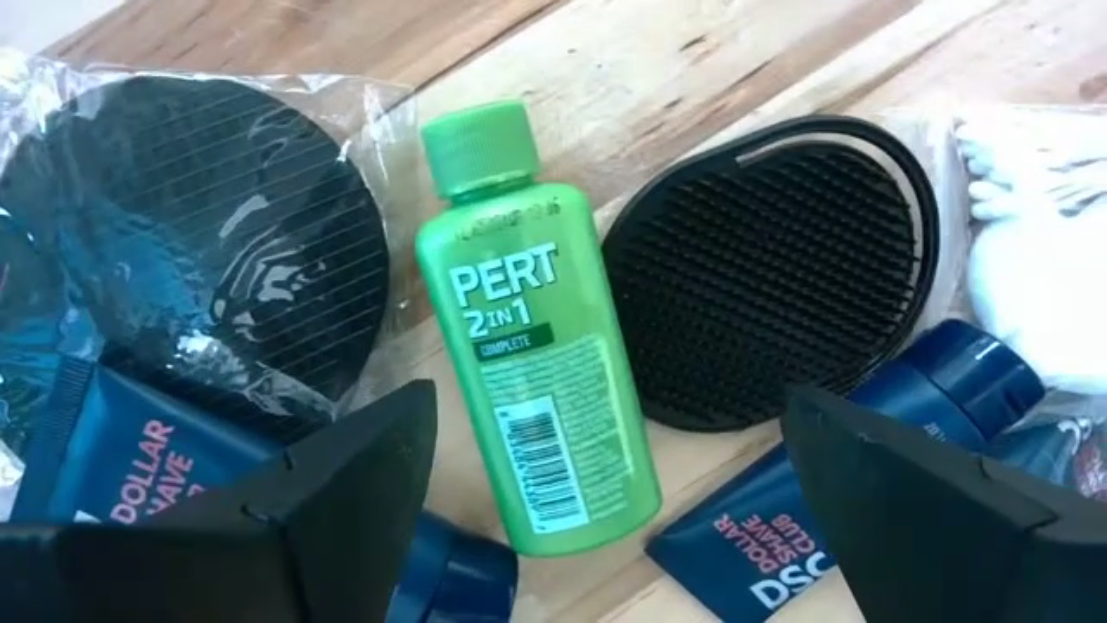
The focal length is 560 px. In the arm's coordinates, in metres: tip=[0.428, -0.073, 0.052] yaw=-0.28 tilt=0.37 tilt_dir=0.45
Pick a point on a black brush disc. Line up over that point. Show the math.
Black brush disc: pixel (780, 276)
Where the gripper would land: (591, 401)
Offset right in the picture ≈ 0.057 m
Offset up in the picture ≈ 0.026 m
Picture right, in the arm's axes = (cos(yaw), sin(yaw)) = (cos(-0.28), sin(-0.28)) = (0.961, -0.276)
Picture up, in the arm's axes = (-sin(yaw), cos(yaw)) = (0.276, 0.961)
Move = offset right × picture right + offset up × picture up = 0.057 × (0.961, -0.276) + 0.026 × (0.276, 0.961) = (0.062, 0.009) m
Goal = tip + move = (0.428, -0.073) + (0.062, 0.009) = (0.490, -0.064) m
Length of the move = √(0.062² + 0.009²) = 0.063 m
Lined up already (within 0.02 m)? 0.063 ≥ 0.02, so no
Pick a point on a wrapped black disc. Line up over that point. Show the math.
Wrapped black disc: pixel (191, 243)
Where the gripper would land: (591, 401)
Offset right in the picture ≈ -0.080 m
Offset up in the picture ≈ 0.034 m
Picture right, in the arm's axes = (cos(yaw), sin(yaw)) = (cos(-0.28), sin(-0.28)) = (0.961, -0.276)
Picture up, in the arm's axes = (-sin(yaw), cos(yaw)) = (0.276, 0.961)
Move = offset right × picture right + offset up × picture up = -0.080 × (0.961, -0.276) + 0.034 × (0.276, 0.961) = (-0.067, 0.055) m
Goal = tip + move = (0.428, -0.073) + (-0.067, 0.055) = (0.361, -0.018) m
Length of the move = √((-0.067)² + 0.055²) = 0.087 m
Lined up already (within 0.02 m)? 0.087 ≥ 0.02, so no
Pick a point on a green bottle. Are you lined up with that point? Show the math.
Green bottle: pixel (526, 346)
Where the gripper would land: (591, 401)
Offset right in the picture ≈ -0.014 m
Offset up in the picture ≈ 0.013 m
Picture right, in the arm's axes = (cos(yaw), sin(yaw)) = (cos(-0.28), sin(-0.28)) = (0.961, -0.276)
Picture up, in the arm's axes = (-sin(yaw), cos(yaw)) = (0.276, 0.961)
Move = offset right × picture right + offset up × picture up = -0.014 × (0.961, -0.276) + 0.013 × (0.276, 0.961) = (-0.010, 0.016) m
Goal = tip + move = (0.428, -0.073) + (-0.010, 0.016) = (0.418, -0.057) m
Length of the move = √((-0.010)² + 0.016²) = 0.019 m
Lined up (within 0.02 m)? 0.019 < 0.02, so yes
